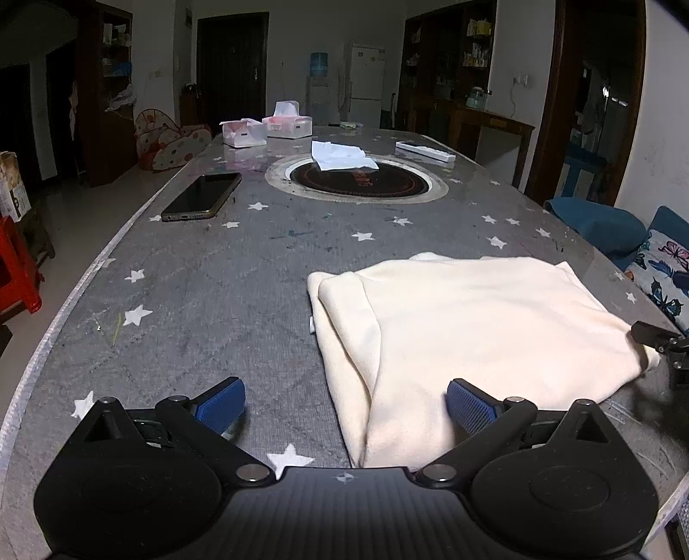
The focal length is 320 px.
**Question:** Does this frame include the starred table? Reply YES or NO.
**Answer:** YES

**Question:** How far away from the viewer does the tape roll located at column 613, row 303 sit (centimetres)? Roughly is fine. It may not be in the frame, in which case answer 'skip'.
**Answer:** skip

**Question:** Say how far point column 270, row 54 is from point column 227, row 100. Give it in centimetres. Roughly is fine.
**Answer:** 93 centimeters

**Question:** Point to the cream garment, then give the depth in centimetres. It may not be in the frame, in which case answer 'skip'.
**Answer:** column 474, row 327, 20 centimeters

